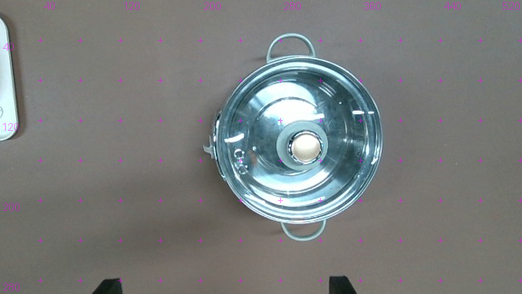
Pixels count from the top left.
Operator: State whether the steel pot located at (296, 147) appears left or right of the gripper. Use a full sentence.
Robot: The side of the gripper that the steel pot located at (296, 147) is on is the right.
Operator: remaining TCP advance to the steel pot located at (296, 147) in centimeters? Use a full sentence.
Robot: Projected onto the approach axis, the distance from the fingertips to the steel pot located at (296, 147) comes to 29.9cm.
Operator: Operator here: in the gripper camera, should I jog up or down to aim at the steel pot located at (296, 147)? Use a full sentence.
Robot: Per the wrist feed, pointing the jaws at the steel pot located at (296, 147) needs a move up.
